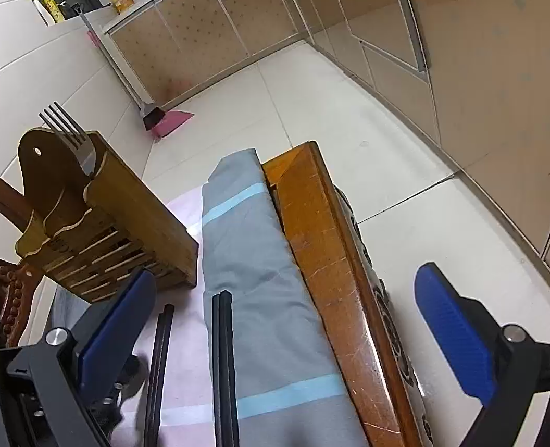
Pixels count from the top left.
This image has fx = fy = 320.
which of pixel (474, 72) and pixel (257, 141) does the camera see from farther away
1) pixel (474, 72) 2) pixel (257, 141)
-> 2
How much distance separates the camera from pixel (319, 190)?
1) 12.1 in 2) 23.9 in
-> 1
Less than 13 in between the lens and pixel (107, 183)?
1) Yes 2) No
-> 1
